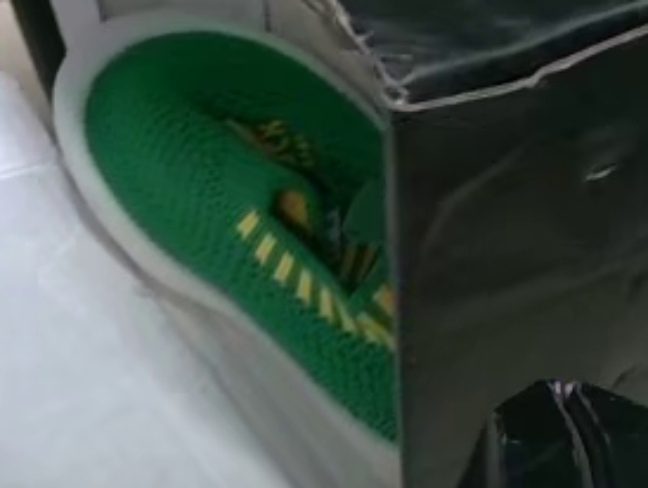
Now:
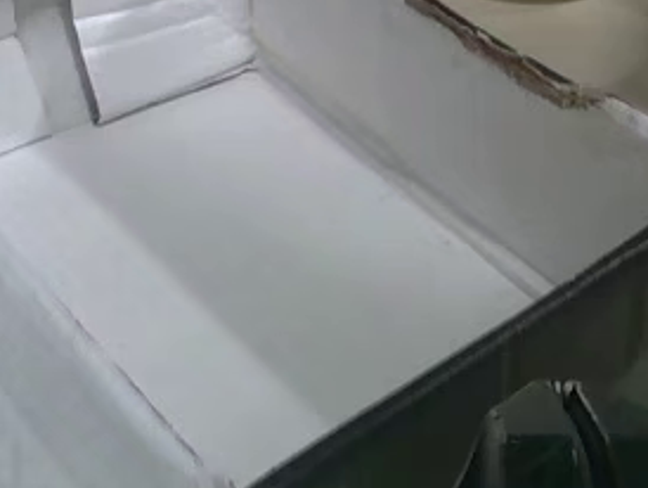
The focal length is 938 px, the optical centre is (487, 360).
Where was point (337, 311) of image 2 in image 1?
hidden
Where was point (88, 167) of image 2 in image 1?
hidden
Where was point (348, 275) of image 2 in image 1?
hidden
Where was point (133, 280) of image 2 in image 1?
hidden
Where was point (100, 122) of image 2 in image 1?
hidden
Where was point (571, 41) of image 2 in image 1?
hidden
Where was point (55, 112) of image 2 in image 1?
hidden
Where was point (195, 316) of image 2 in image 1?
hidden
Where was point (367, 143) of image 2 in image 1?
hidden
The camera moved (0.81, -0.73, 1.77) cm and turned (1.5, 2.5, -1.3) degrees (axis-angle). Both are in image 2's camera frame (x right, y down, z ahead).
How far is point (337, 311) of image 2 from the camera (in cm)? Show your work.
Match in image 1: hidden, so can't triangulate
Depth ≈ 23.4 cm
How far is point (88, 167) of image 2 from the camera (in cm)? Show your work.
Match in image 1: hidden, so can't triangulate
Depth ≈ 25.2 cm
